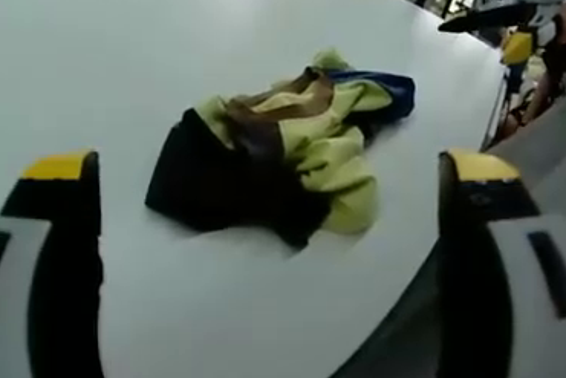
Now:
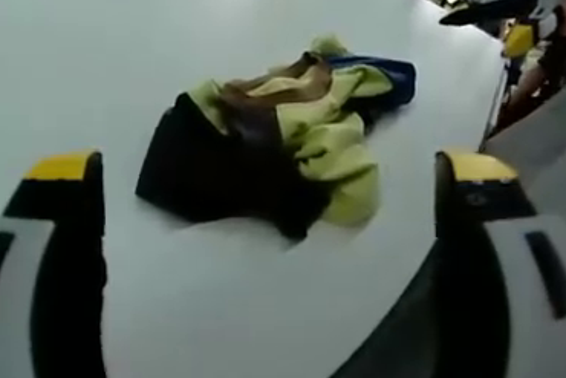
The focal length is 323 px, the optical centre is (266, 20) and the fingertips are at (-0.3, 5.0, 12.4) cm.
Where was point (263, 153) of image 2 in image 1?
[267, 166]
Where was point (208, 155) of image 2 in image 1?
[215, 168]
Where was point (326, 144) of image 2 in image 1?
[327, 157]
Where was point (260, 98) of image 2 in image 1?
[264, 114]
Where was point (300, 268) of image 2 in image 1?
[301, 275]
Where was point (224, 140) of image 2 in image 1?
[230, 153]
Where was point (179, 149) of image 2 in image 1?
[186, 162]
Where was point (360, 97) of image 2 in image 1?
[360, 111]
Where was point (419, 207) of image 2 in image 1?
[416, 218]
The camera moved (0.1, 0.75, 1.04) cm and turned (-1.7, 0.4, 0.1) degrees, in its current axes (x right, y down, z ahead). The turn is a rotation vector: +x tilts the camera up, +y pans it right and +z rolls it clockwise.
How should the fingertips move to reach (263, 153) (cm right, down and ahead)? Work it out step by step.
Same point in image 1: (267, 166)
Lens distortion: small
With the camera's turn undone = (267, 166) rotated by (1.7, -0.4, -0.1) degrees = (265, 155)
Shift in x = 265 - 263 = 2 px, too small to triangulate
Estimated depth ≈ 21.2 cm
Right of the camera ≈ -0.2 cm
Down from the camera ≈ 9.3 cm
From the fingertips = (right, down, depth) - fingertips = (-0.2, 9.3, 21.2) - (-0.3, 5.0, 12.4) = (0.1, 4.3, 8.8) cm
If I closed now, would that point be between the fingertips? no
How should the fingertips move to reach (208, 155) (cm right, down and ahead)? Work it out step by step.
Same point in image 1: (215, 168)
Lens distortion: too large to triangulate
Estimated depth ≈ 22.1 cm
Right of the camera ≈ -4.2 cm
Down from the camera ≈ 10.0 cm
From the fingertips = (right, down, depth) - fingertips = (-4.2, 10.0, 22.1) - (-0.3, 5.0, 12.4) = (-3.9, 5.0, 9.7) cm
If I closed now, would that point be between the fingertips? no
